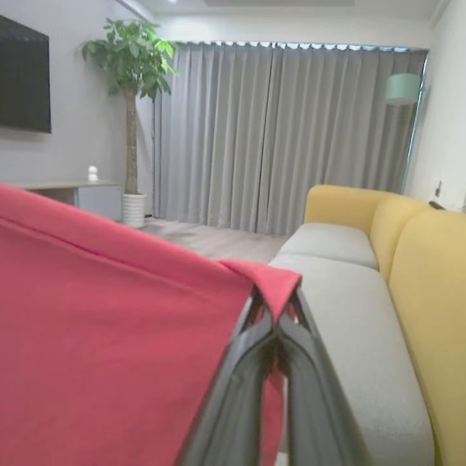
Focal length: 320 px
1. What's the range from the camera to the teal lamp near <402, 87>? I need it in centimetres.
Around 267.7 cm.
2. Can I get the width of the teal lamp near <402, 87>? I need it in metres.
Around 0.285 m.
